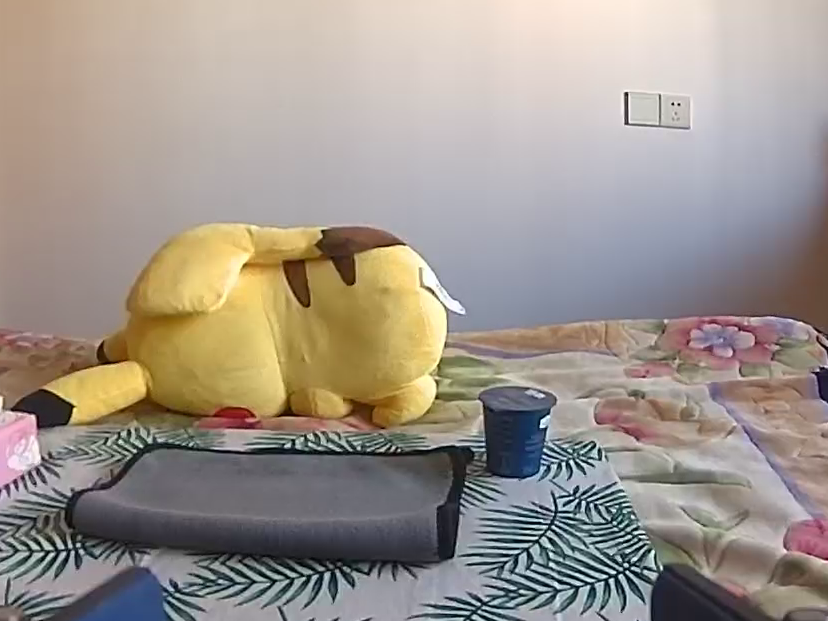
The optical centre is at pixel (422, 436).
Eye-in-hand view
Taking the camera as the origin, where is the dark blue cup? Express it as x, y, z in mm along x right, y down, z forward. (83, 12, 592)
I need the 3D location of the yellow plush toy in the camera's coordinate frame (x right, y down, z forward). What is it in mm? (-177, -87, 787)
